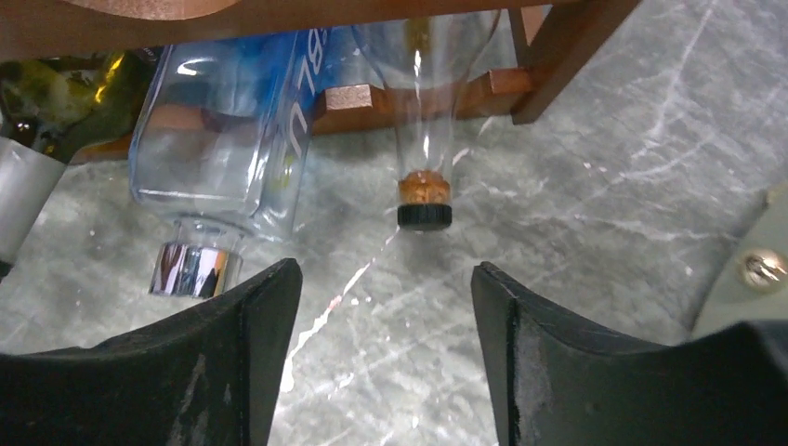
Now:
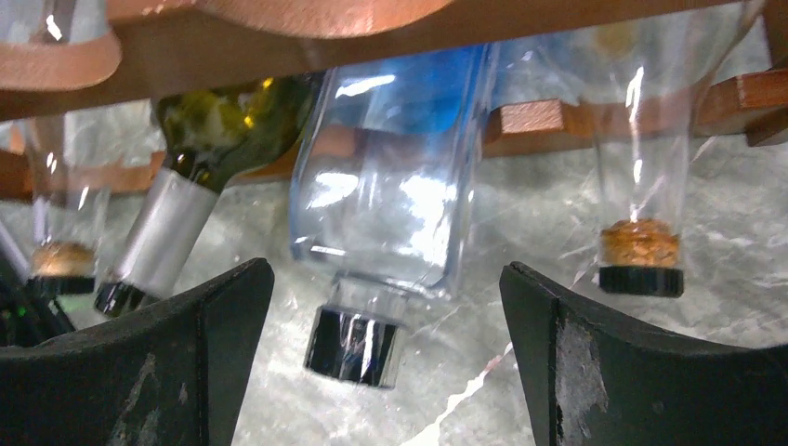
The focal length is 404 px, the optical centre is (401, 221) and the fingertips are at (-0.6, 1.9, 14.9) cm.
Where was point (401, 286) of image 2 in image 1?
[231, 223]
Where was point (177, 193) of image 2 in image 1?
[19, 161]
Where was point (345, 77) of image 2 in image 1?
[178, 57]
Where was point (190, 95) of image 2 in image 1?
[28, 68]
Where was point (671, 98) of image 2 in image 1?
[442, 82]
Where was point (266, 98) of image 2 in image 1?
[113, 76]
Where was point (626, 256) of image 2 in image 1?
[411, 198]
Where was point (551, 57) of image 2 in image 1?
[371, 50]
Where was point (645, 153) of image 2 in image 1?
[425, 122]
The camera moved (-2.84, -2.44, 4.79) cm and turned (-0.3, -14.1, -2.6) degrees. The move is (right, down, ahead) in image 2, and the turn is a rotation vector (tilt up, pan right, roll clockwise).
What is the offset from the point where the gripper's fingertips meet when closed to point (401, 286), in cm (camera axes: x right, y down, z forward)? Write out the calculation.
Same point in image 1: (231, 223)
Lens distortion: small
With the camera's turn undone = (231, 223) rotated by (0.3, 14.1, 2.6) degrees = (339, 216)
Shift in y = 216 - 286 = -70 px
Pixels from centre = 216 - 221 = -5 px
Depth = (focal length * move down - pixels from centre * move ahead) / shift = (404 * (-2.44) - (-5) * 4.79) / (-70) = (-985.76 - (-23.95)) / (-70) = -961.81 / (-70) = 13.7 cm
Right of the camera = (x - centre x) * depth / focal length = (401 - 401) * 13.7 / 404 = 0.0 cm
Down from the camera = (y - centre y) * depth / focal length = (286 - 221) * 13.7 / 404 = 2.2 cm
From the fingertips = (right, down, depth) - fingertips = (0.0, 2.2, 13.7) - (-0.6, 1.9, 14.9) = (0.6, 0.3, -1.2) cm
Is that point where the fingertips would close? yes
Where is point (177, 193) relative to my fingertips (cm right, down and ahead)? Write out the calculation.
Same point in image 1: (19, 161)
Lens distortion: small
With the camera's turn undone = (19, 161) rotated by (0.3, 14.1, 2.6) degrees = (177, 157)
Shift in y = 157 - 193 = -36 px
Pixels from centre = 157 - 221 = -64 px
Depth = (focal length * move down - pixels from centre * move ahead) / shift = (404 * (-2.44) - (-64) * 4.79) / (-36) = (-985.76 - (-306.56)) / (-36) = -679.2 / (-36) = 18.9 cm
Right of the camera = (x - centre x) * depth / focal length = (177 - 401) * 18.9 / 404 = -10.5 cm
Down from the camera = (y - centre y) * depth / focal length = (193 - 221) * 18.9 / 404 = -1.3 cm
From the fingertips = (right, down, depth) - fingertips = (-10.5, -1.3, 18.9) - (-0.6, 1.9, 14.9) = (-9.9, -3.2, 4.0) cm
Is that point where the fingertips would close? no
